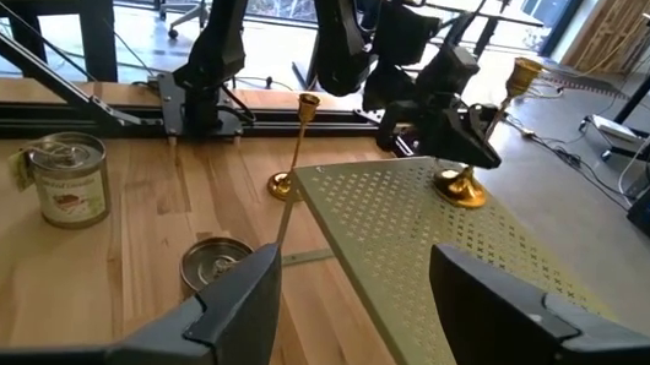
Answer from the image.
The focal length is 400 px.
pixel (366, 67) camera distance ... 50.7 cm
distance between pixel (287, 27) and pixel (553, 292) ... 379.1 cm
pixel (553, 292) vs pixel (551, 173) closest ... pixel (553, 292)
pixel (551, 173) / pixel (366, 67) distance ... 278.1 cm
